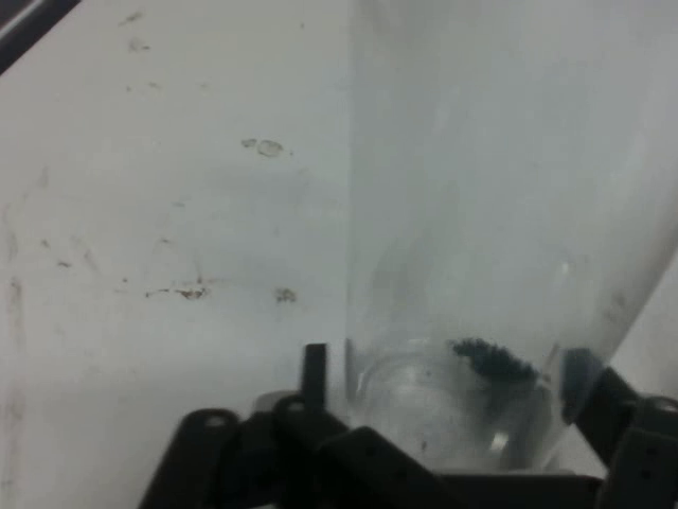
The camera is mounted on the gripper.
Q: Tell me how far it is between point (273, 210) and point (93, 331). Give it in cm.
A: 9.0 cm
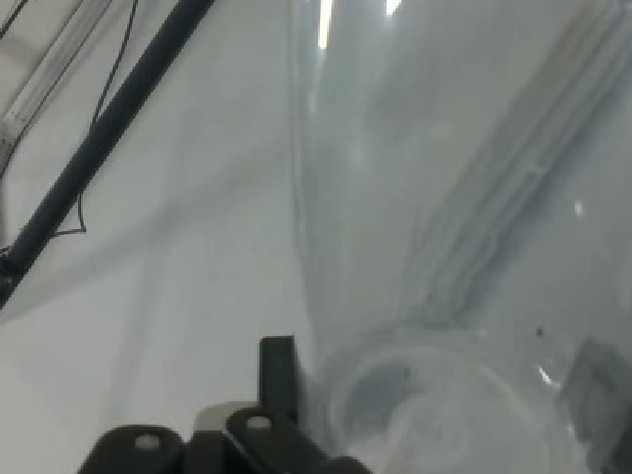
Q: Tell me how far it is between point (81, 113) and point (147, 187). Give it in cm.
A: 103.2 cm
